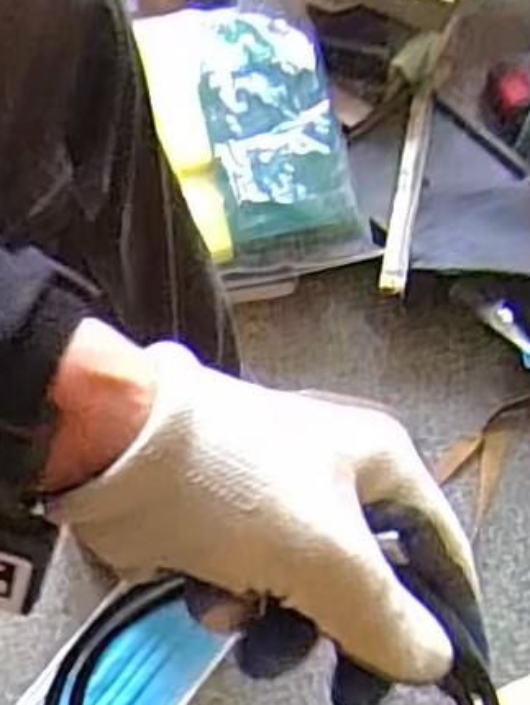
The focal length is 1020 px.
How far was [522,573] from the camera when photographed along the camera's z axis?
744 millimetres

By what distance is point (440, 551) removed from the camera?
320 mm

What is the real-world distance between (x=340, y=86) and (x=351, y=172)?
7.1cm

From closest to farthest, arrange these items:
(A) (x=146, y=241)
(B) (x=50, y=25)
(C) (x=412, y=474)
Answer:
(C) (x=412, y=474), (B) (x=50, y=25), (A) (x=146, y=241)

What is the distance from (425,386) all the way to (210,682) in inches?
10.69

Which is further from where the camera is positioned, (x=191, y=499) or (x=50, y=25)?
(x=50, y=25)

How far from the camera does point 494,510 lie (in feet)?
2.490

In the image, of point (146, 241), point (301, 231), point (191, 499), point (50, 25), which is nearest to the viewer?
point (191, 499)

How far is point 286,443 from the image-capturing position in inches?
11.53

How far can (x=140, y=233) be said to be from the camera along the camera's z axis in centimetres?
52.9

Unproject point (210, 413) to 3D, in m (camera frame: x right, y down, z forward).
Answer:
(-0.015, 0.017, 0.284)

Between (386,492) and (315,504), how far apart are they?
32 millimetres

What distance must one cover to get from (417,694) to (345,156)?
393 millimetres

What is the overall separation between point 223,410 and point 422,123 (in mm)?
590

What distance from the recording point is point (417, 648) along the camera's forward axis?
30.3 centimetres

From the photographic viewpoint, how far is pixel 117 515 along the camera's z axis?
28.8cm

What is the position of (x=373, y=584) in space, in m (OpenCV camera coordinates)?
(0.031, 0.067, 0.293)

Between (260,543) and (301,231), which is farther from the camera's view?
(301,231)

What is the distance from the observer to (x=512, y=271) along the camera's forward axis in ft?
2.568

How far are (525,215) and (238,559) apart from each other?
57.3 cm

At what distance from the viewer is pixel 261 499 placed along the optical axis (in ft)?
0.908

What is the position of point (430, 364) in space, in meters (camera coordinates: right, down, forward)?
(0.123, 0.011, 0.787)

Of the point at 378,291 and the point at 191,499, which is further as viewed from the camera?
the point at 378,291
